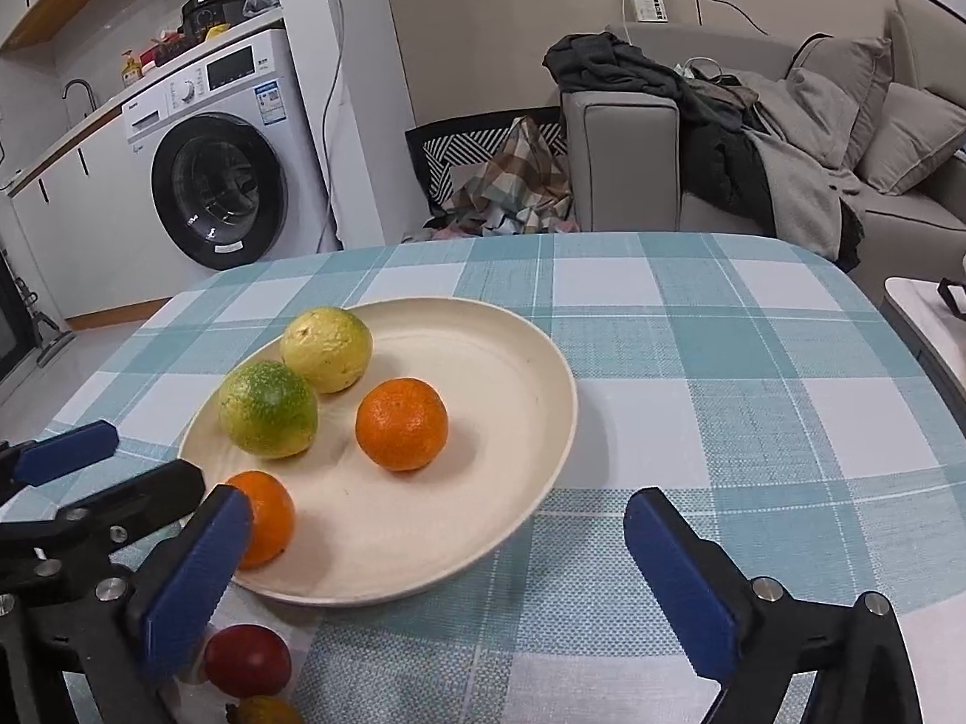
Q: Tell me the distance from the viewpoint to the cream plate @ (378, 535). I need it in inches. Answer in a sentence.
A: The distance from the camera to the cream plate @ (378, 535) is 7 inches.
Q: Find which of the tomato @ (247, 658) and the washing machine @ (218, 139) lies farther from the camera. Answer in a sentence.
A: In terms of distance to the camera, between the tomato @ (247, 658) and the washing machine @ (218, 139) the larger belongs to the washing machine.
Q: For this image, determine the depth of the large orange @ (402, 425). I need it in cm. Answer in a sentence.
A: The large orange @ (402, 425) lies at roughly 18 centimetres from the camera.
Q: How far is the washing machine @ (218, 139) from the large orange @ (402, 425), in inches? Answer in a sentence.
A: The 3D distance between the washing machine @ (218, 139) and the large orange @ (402, 425) comes to 46 inches.
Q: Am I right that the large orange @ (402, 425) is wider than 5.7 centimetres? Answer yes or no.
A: no
